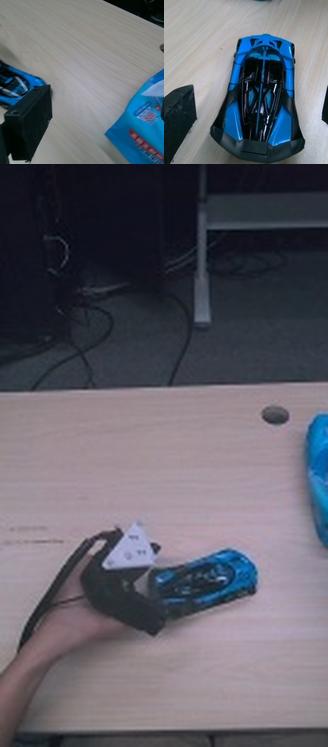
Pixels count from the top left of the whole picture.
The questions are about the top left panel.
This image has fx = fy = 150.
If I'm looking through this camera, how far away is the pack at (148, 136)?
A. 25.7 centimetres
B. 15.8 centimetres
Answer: B
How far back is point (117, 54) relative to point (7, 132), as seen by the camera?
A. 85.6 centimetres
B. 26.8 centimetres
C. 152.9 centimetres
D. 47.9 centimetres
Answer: B
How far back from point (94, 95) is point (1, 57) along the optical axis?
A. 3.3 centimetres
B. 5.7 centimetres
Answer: B
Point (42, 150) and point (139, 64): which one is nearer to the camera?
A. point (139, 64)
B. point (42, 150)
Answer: B
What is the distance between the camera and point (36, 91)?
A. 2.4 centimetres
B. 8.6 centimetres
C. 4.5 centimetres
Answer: B
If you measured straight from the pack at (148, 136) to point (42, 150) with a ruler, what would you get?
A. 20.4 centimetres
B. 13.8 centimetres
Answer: B
